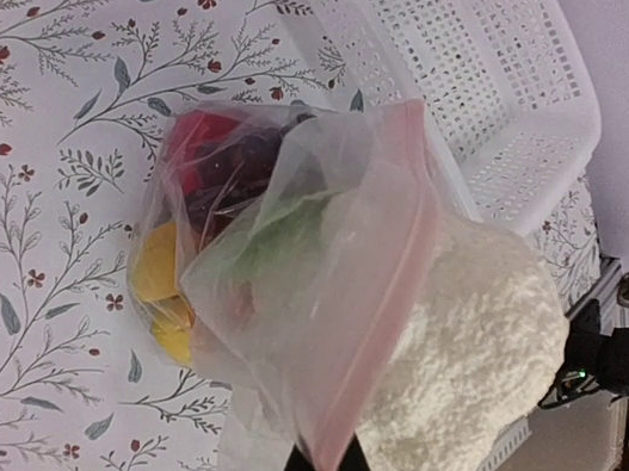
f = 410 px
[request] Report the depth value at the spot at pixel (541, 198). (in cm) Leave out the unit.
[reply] 32
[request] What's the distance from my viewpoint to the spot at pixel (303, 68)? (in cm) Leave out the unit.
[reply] 33
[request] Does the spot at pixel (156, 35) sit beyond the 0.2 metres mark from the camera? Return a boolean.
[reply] true
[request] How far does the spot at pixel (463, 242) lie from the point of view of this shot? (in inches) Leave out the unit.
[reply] 4
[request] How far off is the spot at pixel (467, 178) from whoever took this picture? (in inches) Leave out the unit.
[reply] 15
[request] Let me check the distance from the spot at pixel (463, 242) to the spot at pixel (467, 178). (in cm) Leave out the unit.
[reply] 31
